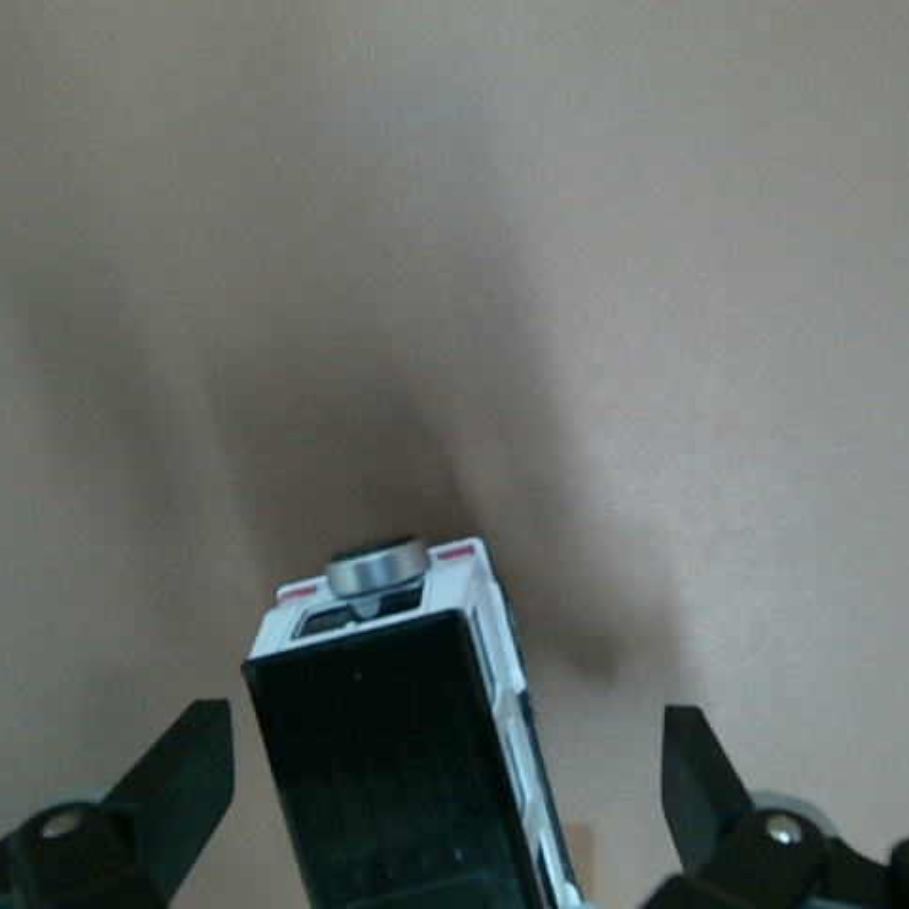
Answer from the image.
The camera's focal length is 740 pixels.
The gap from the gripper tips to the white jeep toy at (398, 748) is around 1.5 in.
